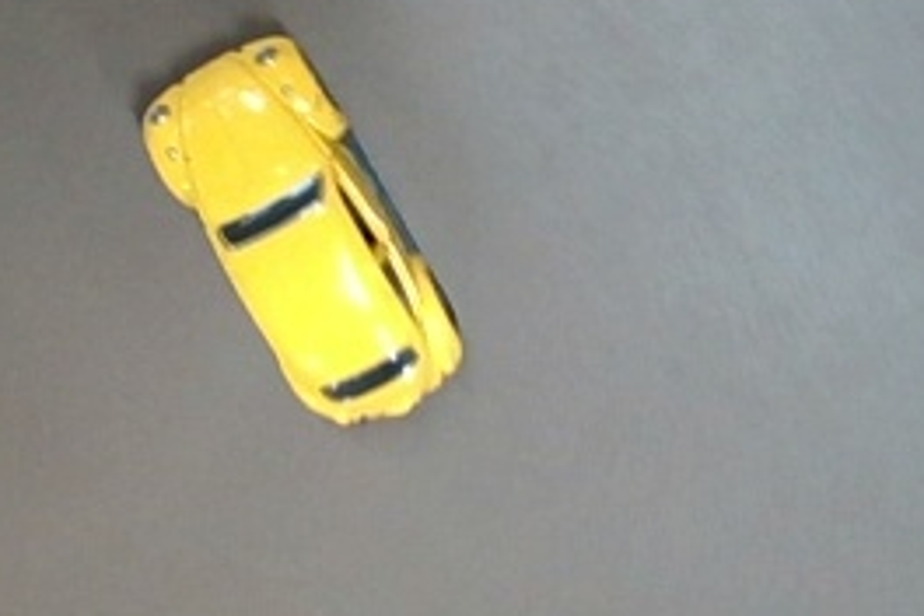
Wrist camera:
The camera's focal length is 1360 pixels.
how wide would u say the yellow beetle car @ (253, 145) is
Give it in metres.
Around 0.043 metres.
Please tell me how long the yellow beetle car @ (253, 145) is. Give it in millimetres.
Around 98 millimetres.
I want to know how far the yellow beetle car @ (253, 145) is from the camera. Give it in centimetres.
Around 32.5 centimetres.
